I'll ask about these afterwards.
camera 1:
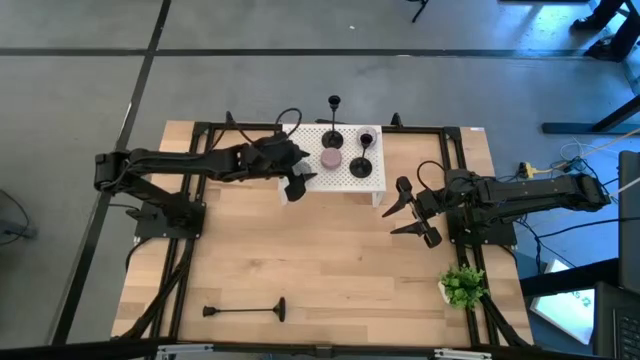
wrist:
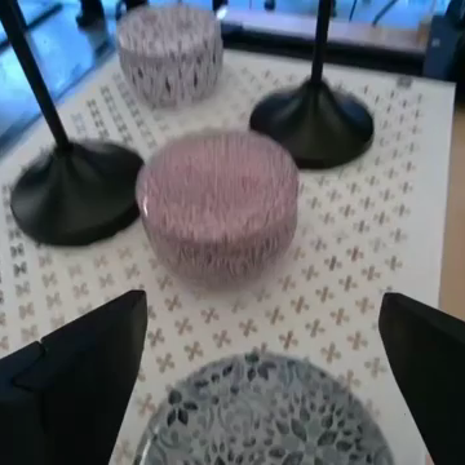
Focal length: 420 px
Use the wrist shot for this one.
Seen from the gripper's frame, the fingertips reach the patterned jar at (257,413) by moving 0.00 m to the left, 0.02 m down and 0.01 m back.
